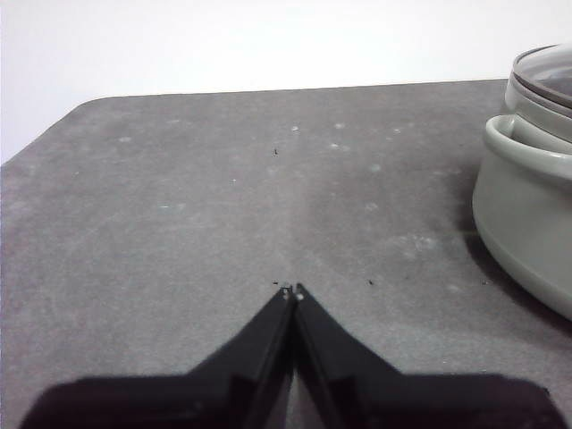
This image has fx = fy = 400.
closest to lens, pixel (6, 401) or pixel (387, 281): pixel (6, 401)
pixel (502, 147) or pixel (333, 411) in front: pixel (333, 411)
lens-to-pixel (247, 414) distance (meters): 0.07
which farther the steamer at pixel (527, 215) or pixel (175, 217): pixel (175, 217)
